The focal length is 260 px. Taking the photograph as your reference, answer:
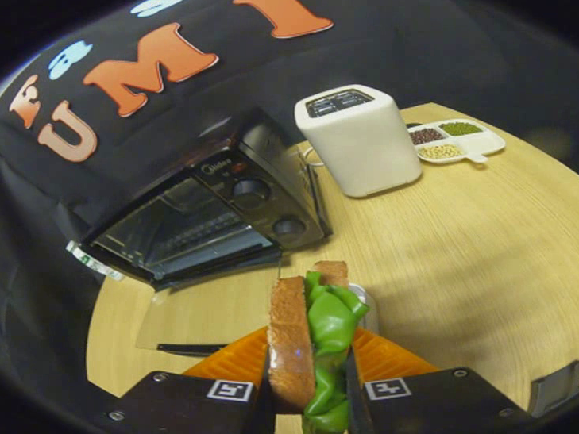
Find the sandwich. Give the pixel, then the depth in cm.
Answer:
[311,339], 9.8 cm

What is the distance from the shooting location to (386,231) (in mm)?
283

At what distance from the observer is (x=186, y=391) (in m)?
0.059

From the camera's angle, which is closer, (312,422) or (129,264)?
(312,422)

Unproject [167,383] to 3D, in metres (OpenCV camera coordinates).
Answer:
(-0.042, 0.061, 0.061)

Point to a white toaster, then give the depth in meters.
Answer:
(360, 140), 0.274 meters

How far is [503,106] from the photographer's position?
1.756 feet

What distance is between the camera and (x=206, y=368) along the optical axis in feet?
0.269

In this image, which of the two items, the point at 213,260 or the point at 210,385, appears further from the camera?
the point at 213,260

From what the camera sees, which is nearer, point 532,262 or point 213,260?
point 532,262

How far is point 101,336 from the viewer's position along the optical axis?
0.510 metres

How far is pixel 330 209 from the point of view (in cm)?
36.1

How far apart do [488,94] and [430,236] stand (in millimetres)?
702

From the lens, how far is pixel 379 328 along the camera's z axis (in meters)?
0.208

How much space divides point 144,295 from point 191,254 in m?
0.217

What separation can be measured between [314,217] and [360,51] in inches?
22.52

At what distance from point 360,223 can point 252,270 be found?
168mm

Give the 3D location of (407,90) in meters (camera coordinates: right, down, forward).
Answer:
(0.315, -0.413, 0.587)

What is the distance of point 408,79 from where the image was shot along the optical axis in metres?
0.565

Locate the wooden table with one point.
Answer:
[511, 260]

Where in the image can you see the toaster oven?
[204, 208]
